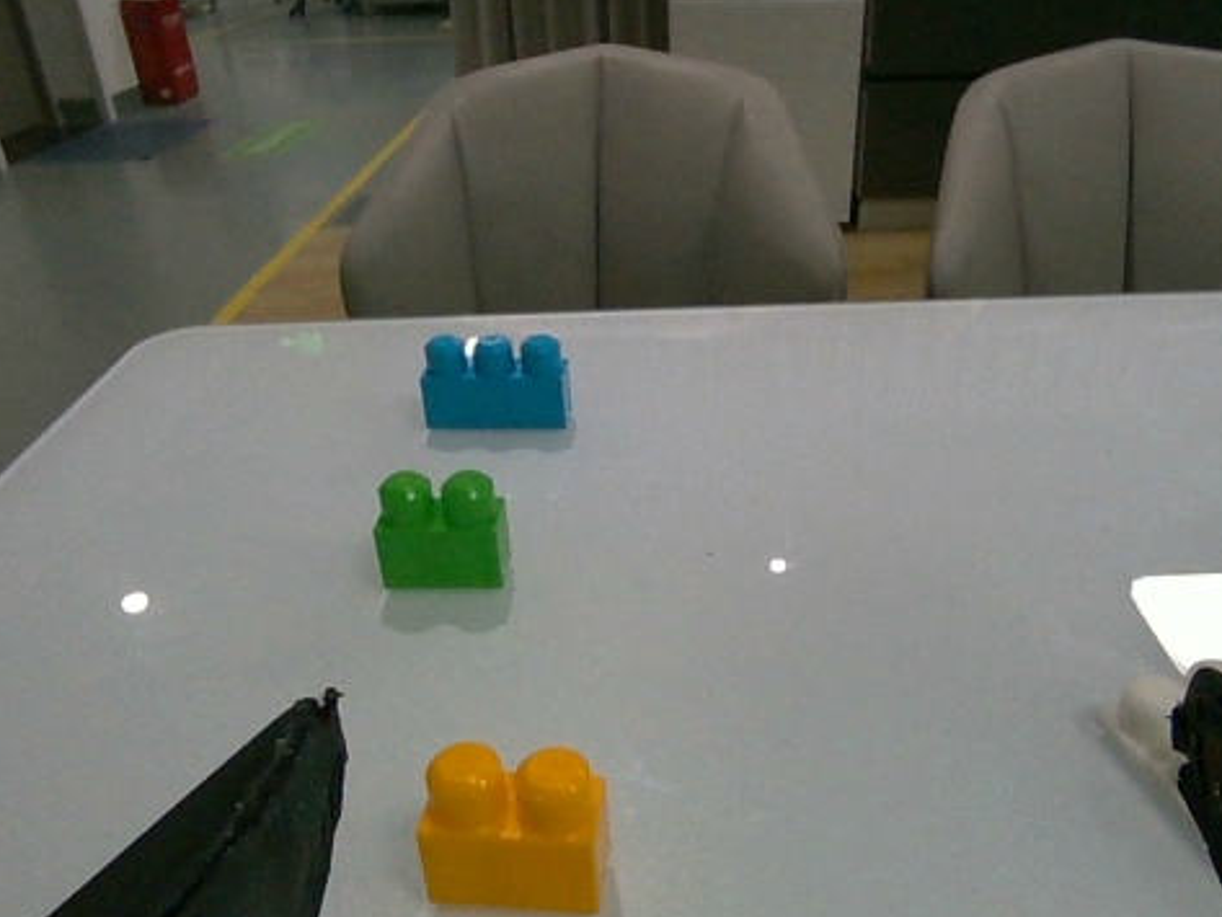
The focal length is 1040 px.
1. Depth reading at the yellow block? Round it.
About 14 in
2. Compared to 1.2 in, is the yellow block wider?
Yes
